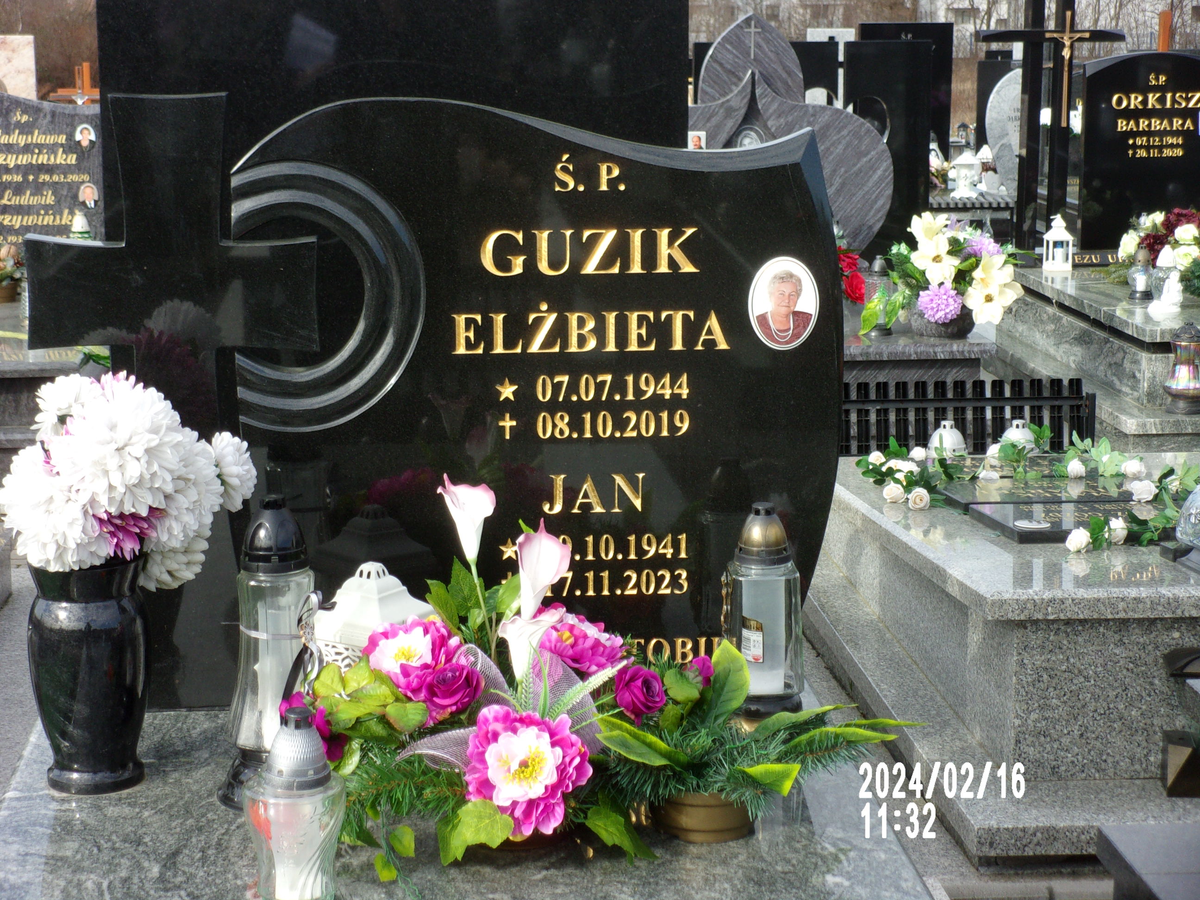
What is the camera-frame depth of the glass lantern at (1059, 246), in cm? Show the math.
Opposite edges: (1059, 214), (1057, 271)
Actual size across the line of sight ≈ 21.0 cm
Apparent size = √((1059 − 1057)² + (271 − 214)²) = 57 px
Focal length ≈ 2710 px
Depth = focal length × actual size / apparent size = 2710 × 21.0 / 57 = 998.4 cm
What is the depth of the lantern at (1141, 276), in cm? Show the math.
Opposite edges: (1140, 245), (1139, 300)
Actual size across the line of sight ≈ 18.4 cm
Apparent size = √((1140 − 1139)² + (300 − 245)²) = 55 px
Depth = focal length × actual size / apparent size = 2710 × 18.4 / 55 = 906.6 cm
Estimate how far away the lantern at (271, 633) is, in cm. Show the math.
Opposite edges: (271, 494), (241, 809)
Actual size across the line of sight ≈ 35.8 cm
Apparent size = √((271 − 241)² + (809 − 494)²) = 316 px
Depth = focal length × actual size / apparent size = 2710 × 35.8 / 316 = 307.0 cm
